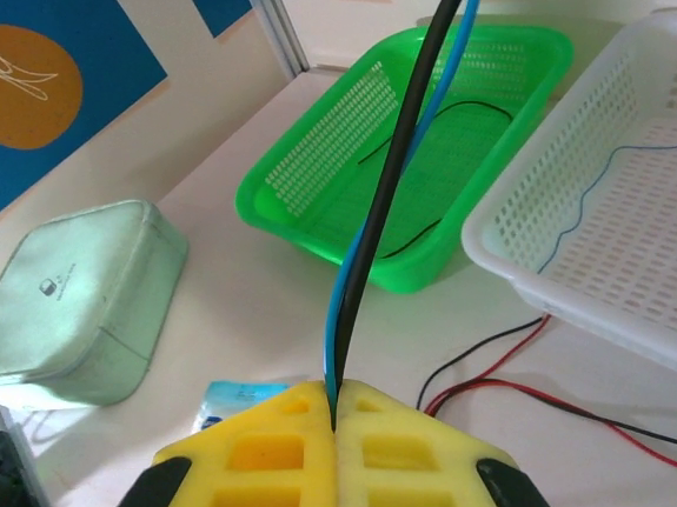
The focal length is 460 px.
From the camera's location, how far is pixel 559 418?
1.190 ft

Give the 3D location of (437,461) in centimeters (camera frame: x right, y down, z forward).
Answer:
(1.4, 2.9, 6.6)

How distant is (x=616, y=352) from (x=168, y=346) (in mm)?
462

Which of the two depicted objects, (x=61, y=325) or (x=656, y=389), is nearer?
(x=656, y=389)

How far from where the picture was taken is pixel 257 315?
0.534 meters

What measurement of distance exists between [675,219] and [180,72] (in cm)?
72.4

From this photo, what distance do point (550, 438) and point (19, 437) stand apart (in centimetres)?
57.7

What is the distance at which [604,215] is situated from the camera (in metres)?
0.451

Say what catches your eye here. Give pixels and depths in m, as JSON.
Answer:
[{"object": "soft pale-green pouch", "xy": [59, 301], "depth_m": 0.534}]

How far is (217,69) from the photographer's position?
0.814 meters

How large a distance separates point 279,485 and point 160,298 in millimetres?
559

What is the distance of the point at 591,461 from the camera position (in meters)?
0.338

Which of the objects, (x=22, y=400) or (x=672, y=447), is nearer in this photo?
(x=672, y=447)

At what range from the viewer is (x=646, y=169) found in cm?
46.7

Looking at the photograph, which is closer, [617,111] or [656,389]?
[656,389]

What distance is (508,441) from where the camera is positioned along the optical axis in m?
0.364

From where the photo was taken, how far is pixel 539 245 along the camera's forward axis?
434mm

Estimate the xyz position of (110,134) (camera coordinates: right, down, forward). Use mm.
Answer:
(-365, -190, 721)
